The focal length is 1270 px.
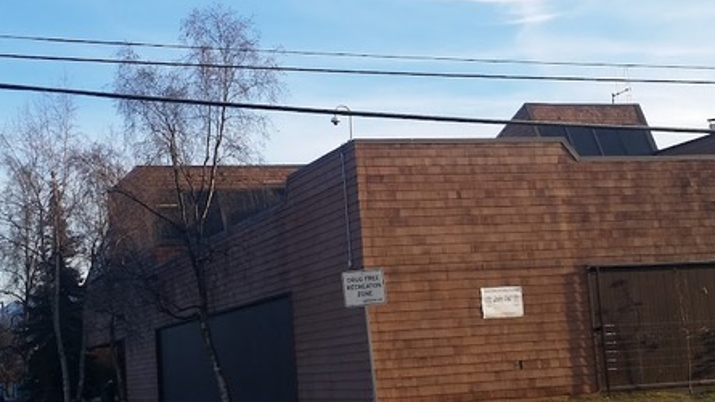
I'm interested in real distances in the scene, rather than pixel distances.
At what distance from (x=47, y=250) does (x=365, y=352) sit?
21.3 metres

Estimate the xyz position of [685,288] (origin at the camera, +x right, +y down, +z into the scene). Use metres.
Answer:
(7.23, 1.93, 28.13)

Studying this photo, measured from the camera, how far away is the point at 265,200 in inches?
1475

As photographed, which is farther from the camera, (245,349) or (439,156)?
(245,349)

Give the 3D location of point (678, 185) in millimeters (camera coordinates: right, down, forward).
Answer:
(7225, -344, 28647)

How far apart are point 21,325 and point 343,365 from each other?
1493 inches

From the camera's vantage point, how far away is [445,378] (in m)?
25.8

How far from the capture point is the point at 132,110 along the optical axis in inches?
1174

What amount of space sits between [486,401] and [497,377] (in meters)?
0.57

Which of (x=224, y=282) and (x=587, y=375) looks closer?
(x=587, y=375)

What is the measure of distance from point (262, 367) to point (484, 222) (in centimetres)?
821

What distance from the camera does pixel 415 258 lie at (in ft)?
85.6

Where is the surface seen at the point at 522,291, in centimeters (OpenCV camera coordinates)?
(347, 191, 2669)

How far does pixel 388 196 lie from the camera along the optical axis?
85.7ft

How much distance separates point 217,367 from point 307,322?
3549 mm

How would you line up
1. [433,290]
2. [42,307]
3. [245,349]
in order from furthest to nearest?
[42,307]
[245,349]
[433,290]

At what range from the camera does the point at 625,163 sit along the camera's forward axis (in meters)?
28.3

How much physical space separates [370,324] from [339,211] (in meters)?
2.87

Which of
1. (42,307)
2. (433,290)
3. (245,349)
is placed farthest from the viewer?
(42,307)

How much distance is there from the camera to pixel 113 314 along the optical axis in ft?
127

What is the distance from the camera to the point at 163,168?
30.4 meters

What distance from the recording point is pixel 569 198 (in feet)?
90.8
